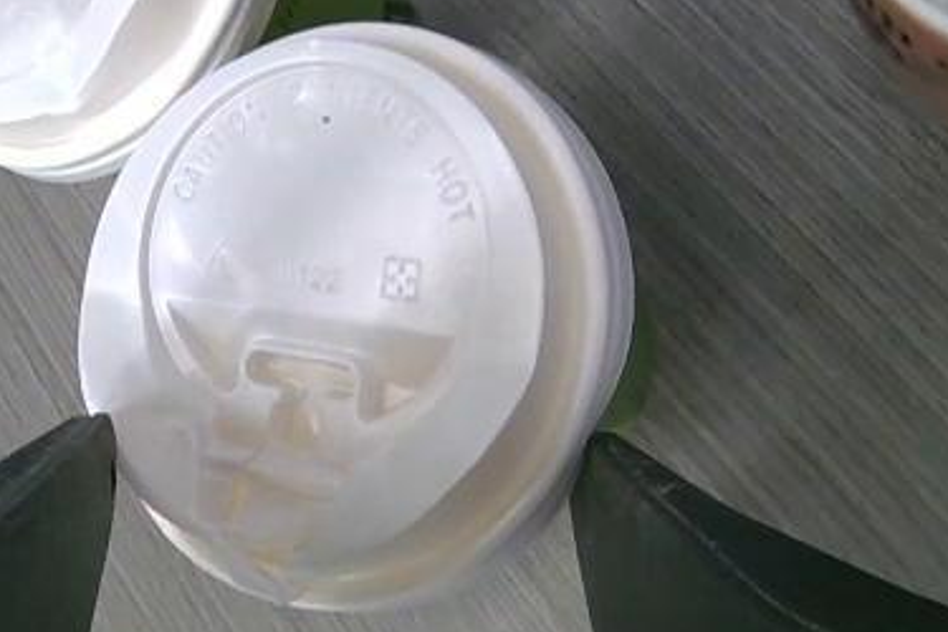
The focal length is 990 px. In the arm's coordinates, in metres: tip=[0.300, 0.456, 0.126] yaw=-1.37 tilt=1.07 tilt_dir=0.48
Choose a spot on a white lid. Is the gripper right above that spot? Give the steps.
White lid: at (312, 319)
Going straight down, the gripper lands at: (339, 457)
Offset right in the picture ~ 0.000 m
Offset up in the picture ~ 0.019 m
Picture right, in the arm's axes = (cos(yaw), sin(yaw)) = (cos(-1.37), sin(-1.37)) = (0.199, -0.980)
Picture up, in the arm's axes = (-sin(yaw), cos(yaw)) = (0.980, 0.199)
Move = offset right * picture right + offset up * picture up = 0.000 * (0.199, -0.980) + 0.019 * (0.980, 0.199) = (0.019, 0.004) m
Goal = tip + move = (0.300, 0.456) + (0.019, 0.004) = (0.319, 0.460) m
Length of the move = sqrt(0.019**2 + 0.004**2) = 0.019 m
Lined up (within 0.02 m)? 0.019 < 0.02, so yes
